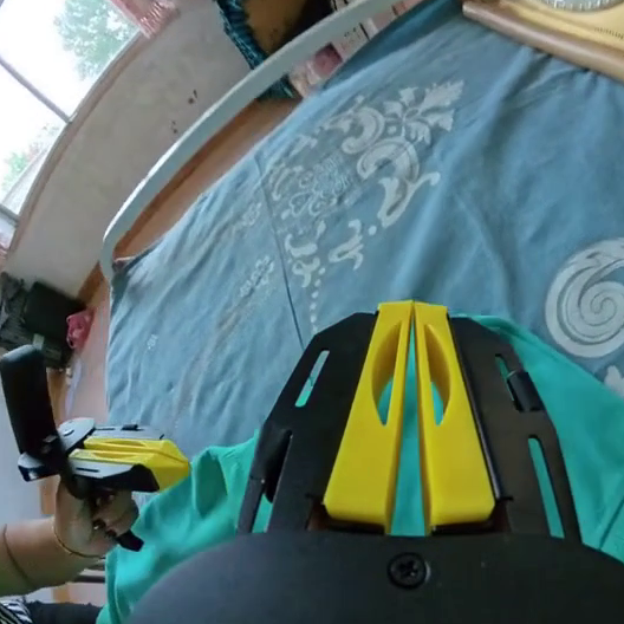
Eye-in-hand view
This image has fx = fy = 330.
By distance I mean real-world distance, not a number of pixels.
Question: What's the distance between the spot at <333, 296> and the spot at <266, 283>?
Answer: The distance of the spot at <333, 296> from the spot at <266, 283> is about 10.4 cm.

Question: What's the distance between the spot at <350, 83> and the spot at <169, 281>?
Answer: The distance of the spot at <350, 83> from the spot at <169, 281> is about 44.2 cm.

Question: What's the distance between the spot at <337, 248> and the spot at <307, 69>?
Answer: The distance of the spot at <337, 248> from the spot at <307, 69> is about 173.4 cm.

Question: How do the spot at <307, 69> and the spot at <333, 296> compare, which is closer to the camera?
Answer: Between the spot at <333, 296> and the spot at <307, 69>, the nearer to the camera turns out to be the spot at <333, 296>.

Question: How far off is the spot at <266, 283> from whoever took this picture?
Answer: From where the picture was taken, the spot at <266, 283> is about 38.7 cm away.

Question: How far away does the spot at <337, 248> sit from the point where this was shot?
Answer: In camera coordinates, the spot at <337, 248> has a depth of 33.6 cm.

